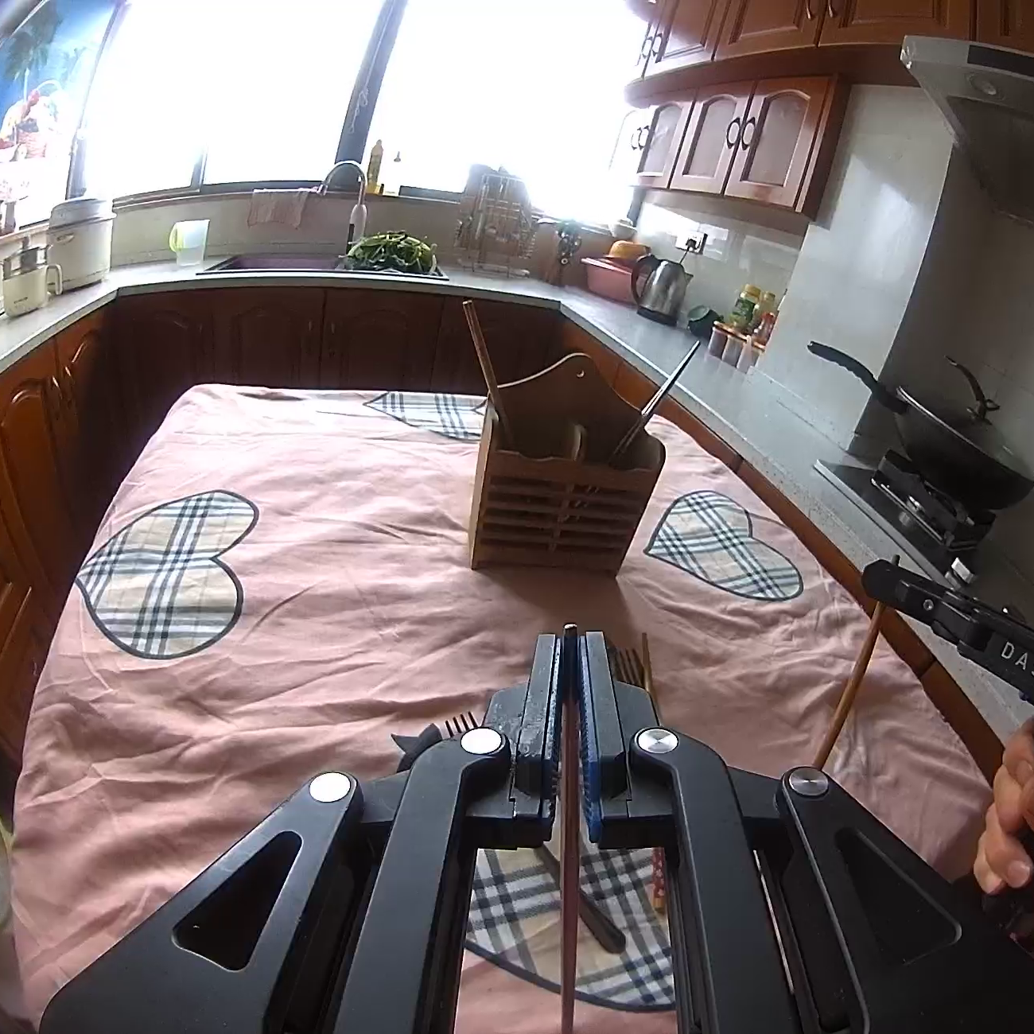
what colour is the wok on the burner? The wok is black.
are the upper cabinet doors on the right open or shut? The upper cabinet doors are shut.
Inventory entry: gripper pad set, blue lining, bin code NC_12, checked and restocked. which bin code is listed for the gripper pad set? NC_12
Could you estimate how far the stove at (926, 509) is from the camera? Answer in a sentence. Looking through the camera, the stove at (926, 509) is about 0.660 m away.
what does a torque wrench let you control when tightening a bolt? The tightening torque applied
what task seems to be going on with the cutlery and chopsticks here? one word Sorting
